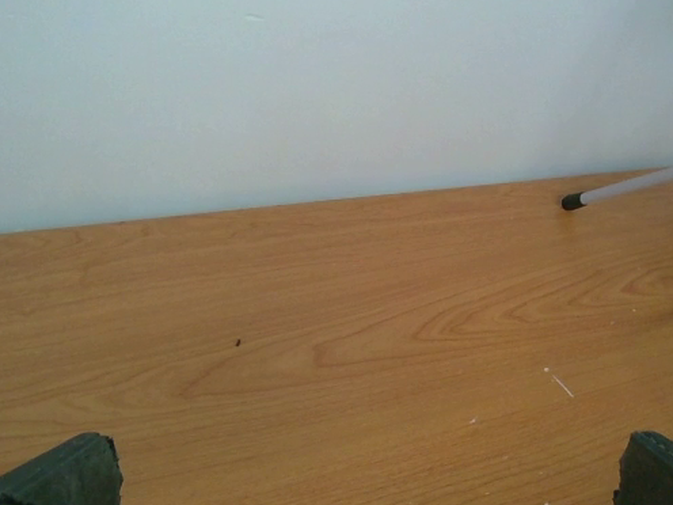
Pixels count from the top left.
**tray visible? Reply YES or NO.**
NO.

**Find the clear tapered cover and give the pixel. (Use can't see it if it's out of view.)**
can't see it

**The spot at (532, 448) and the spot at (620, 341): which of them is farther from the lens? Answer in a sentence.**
The spot at (620, 341) sits farther back.

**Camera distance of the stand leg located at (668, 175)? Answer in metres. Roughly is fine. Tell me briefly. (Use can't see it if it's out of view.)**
0.55 m from the camera.

